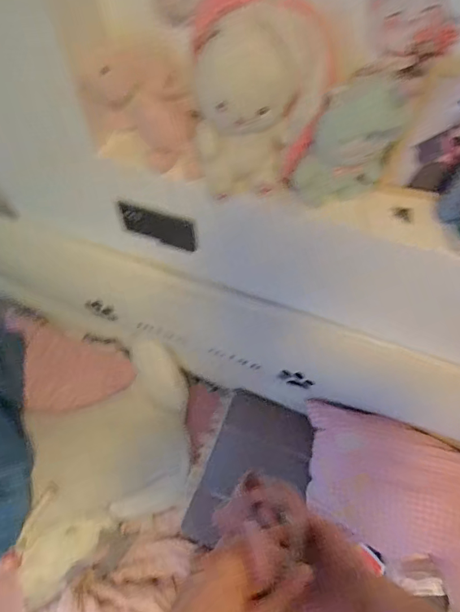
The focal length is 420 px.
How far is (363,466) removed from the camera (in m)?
1.028

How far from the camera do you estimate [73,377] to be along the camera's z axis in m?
1.272

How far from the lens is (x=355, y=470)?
1.036 m

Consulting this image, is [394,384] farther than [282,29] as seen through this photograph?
Yes

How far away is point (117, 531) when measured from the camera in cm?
110.6

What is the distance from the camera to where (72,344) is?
1349 millimetres

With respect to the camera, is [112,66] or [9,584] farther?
[9,584]

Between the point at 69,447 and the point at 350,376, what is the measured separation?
2.536 ft

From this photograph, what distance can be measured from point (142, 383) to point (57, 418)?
0.827ft

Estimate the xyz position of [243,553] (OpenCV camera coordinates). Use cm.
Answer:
(1.1, 19.7, 33.4)

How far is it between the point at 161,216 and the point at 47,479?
0.770 meters

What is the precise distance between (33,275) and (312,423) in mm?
992

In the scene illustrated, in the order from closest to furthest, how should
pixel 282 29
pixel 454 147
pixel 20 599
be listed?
pixel 282 29, pixel 454 147, pixel 20 599

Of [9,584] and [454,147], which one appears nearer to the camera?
[454,147]

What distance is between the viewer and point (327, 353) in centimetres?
106.8

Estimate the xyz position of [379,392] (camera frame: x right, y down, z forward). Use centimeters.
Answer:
(37.5, 21.8, 106.2)

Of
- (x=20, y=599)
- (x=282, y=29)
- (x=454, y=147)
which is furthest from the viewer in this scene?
(x=20, y=599)

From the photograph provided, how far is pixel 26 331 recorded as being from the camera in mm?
1391

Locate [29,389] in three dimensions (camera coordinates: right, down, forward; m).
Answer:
(-0.612, 0.254, 1.269)

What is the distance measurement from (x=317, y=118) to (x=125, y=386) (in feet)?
3.053

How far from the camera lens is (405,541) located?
0.967m

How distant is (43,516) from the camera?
1091 mm

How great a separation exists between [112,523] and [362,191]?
3.354 feet
